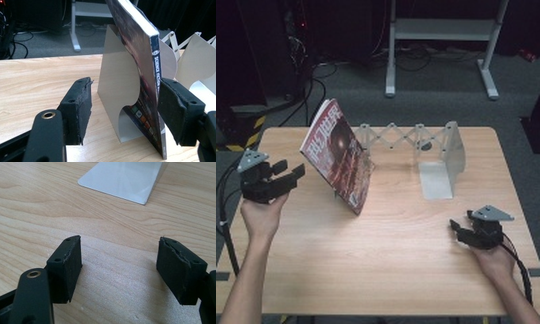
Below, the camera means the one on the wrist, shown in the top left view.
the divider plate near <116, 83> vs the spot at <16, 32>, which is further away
the spot at <16, 32>
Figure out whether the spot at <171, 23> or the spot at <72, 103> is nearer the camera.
the spot at <72, 103>
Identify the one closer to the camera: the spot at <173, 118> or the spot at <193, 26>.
the spot at <173, 118>
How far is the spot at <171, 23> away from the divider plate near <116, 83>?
267.0 centimeters
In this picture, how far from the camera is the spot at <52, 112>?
6.9 centimeters
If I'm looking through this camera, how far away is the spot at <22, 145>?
6.3 centimeters
